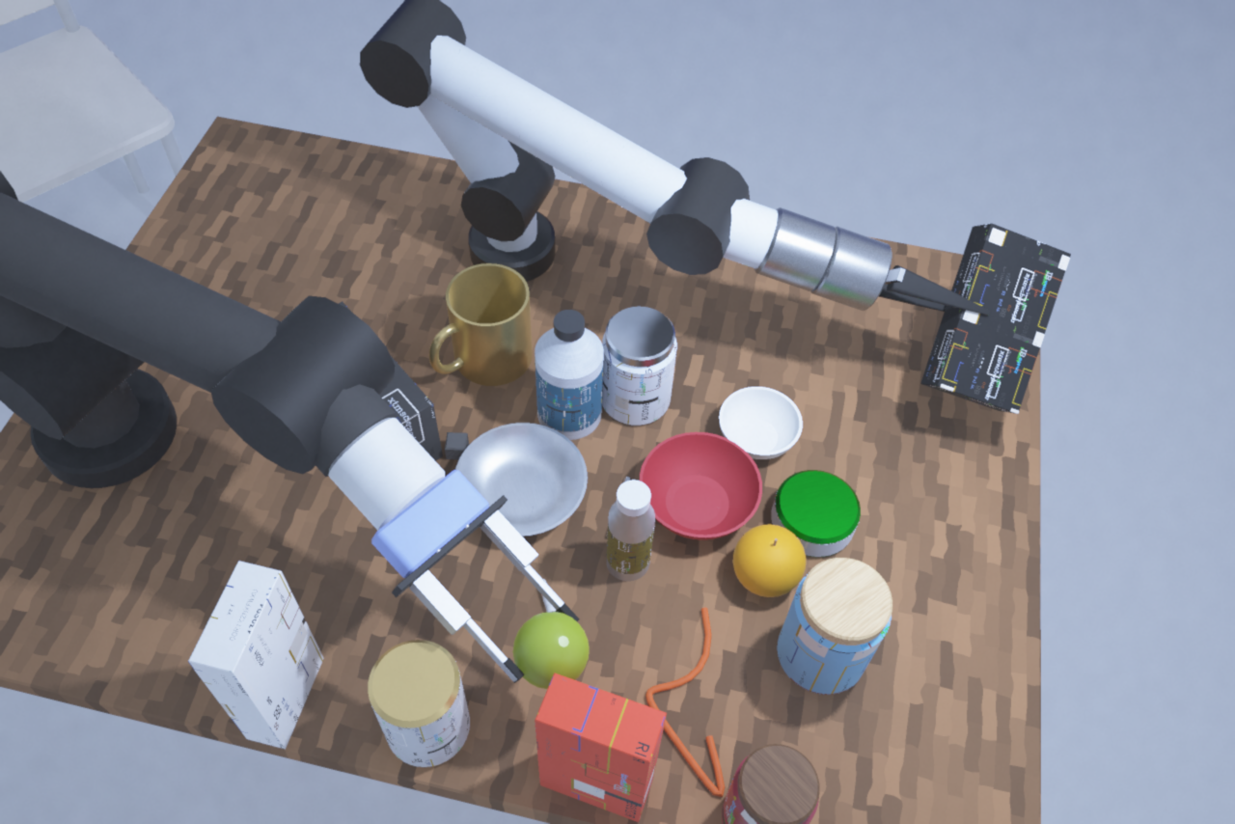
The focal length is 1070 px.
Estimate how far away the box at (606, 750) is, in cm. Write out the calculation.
Real span: about 9.3 cm
Endpoints: (535, 725), (655, 768)
Span in the image = sqrt((655 - 535)^2 + (768 - 725)^2) = 127 px
Depth = focal length * real span / span in the image = 1070 * 9.3 / 127 = 78.4 cm
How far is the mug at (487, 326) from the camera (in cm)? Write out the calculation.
Real span: about 12.9 cm
Endpoints: (472, 381), (505, 266)
Span in the image = sqrt((505 - 472)^2 + (381 - 266)^2) = 120 px
Depth = focal length * real span / span in the image = 1070 * 12.9 / 120 = 115.0 cm
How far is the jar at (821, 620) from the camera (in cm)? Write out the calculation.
Real span: about 7.9 cm
Endpoints: (790, 607), (879, 645)
Span in the image = sqrt((879 - 790)^2 + (645 - 607)^2) = 97 px
Depth = focal length * real span / span in the image = 1070 * 7.9 / 97 = 87.1 cm
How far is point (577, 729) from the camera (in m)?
0.79
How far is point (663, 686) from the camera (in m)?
0.98
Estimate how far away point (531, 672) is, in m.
0.86
